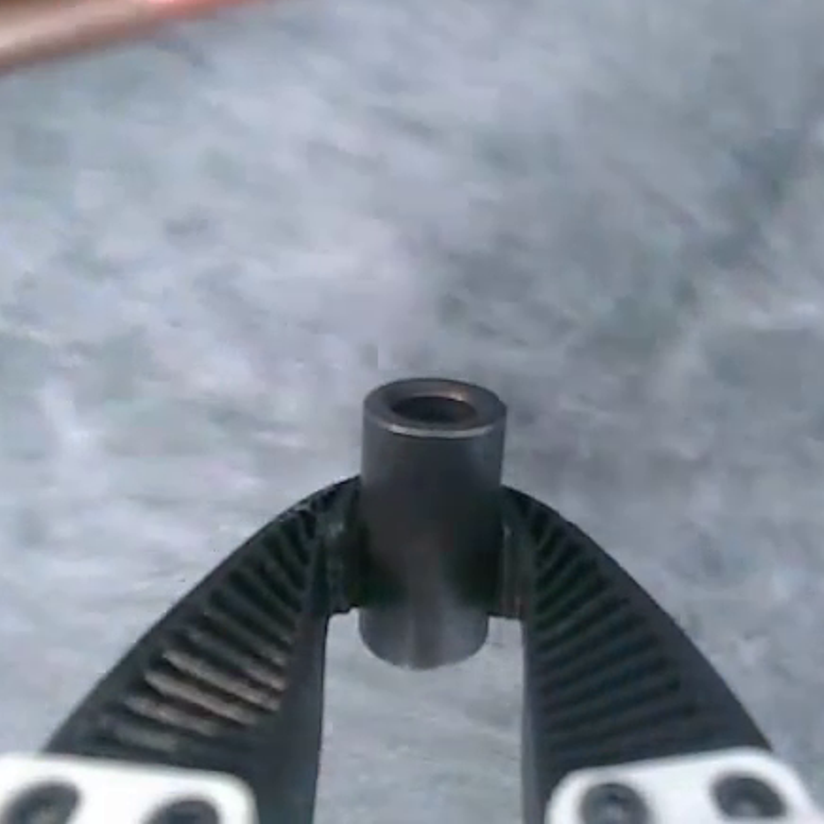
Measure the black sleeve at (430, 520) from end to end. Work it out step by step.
Actual size ≈ 3.9 cm
Edge pixels: (426, 668), (435, 379)
Size in pixels = √((435 - 426)² + (668 - 379)²) = 289 px
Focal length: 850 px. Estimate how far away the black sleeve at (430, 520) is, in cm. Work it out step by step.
Depth = focal length · actual size / size in pixels = 850 · 3.9 / 289 = 11.5 cm
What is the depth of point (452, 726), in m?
0.151
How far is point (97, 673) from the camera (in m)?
0.150
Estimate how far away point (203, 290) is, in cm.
13.1
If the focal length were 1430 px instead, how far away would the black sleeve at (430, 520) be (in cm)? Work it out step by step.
Depth = focal length · actual size / size in pixels = 1430 · 3.9 / 289 = 19.3 cm
